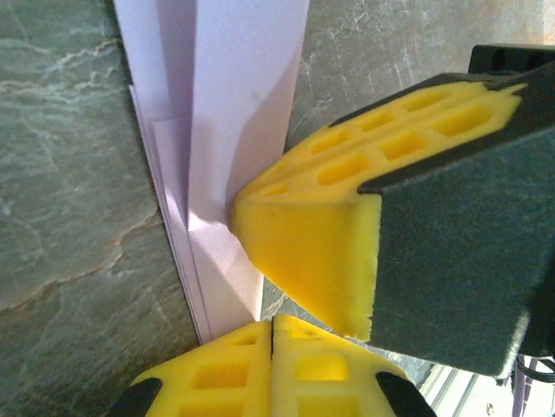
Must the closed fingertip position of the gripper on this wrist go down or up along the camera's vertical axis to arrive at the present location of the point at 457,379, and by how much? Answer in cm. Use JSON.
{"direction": "down", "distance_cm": 8.0}

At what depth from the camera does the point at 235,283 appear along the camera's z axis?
88 mm

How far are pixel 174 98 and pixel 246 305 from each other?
0.179 feet

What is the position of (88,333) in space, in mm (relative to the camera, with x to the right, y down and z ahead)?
(-36, 24, 65)

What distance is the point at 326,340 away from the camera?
0.249 ft

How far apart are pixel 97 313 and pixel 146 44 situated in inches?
2.16

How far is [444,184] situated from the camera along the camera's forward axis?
5.4cm

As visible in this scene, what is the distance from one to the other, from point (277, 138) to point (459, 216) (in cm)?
5.4

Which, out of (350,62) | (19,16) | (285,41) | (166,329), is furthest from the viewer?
(350,62)

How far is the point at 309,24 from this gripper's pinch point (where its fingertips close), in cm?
9.6

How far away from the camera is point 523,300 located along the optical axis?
0.063m

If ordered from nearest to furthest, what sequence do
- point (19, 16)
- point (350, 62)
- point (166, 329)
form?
point (19, 16), point (166, 329), point (350, 62)

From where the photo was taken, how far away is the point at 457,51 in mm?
212

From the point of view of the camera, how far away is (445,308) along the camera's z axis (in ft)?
0.213

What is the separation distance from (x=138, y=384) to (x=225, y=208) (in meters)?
0.041

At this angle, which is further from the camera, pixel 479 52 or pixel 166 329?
pixel 479 52

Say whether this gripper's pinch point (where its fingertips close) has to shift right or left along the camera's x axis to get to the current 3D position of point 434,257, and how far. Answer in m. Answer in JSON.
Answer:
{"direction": "right", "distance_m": 0.027}

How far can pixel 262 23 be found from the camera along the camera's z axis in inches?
3.55

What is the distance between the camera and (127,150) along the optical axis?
7.0 cm

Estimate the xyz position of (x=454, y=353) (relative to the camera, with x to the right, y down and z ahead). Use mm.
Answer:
(38, 30, 70)

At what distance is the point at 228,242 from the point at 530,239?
0.201ft

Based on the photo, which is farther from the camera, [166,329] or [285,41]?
[285,41]

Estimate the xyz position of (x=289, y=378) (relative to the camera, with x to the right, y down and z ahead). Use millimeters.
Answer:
(3, 31, 62)

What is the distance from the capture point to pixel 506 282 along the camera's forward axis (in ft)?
0.200

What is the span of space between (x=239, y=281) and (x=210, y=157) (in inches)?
1.29

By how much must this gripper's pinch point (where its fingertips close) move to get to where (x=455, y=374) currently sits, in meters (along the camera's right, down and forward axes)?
(0.121, 0.076, 0.133)
